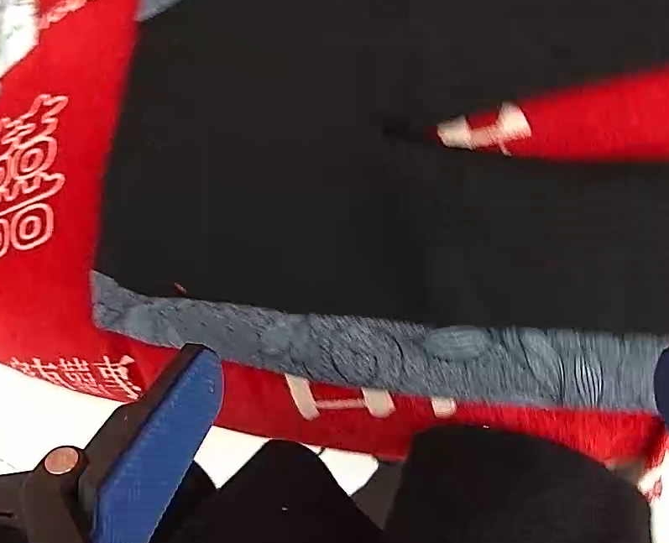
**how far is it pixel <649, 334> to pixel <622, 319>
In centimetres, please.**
2.0 cm

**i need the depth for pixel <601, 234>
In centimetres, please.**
27.3 cm

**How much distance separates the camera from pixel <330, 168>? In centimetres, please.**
34.3 cm

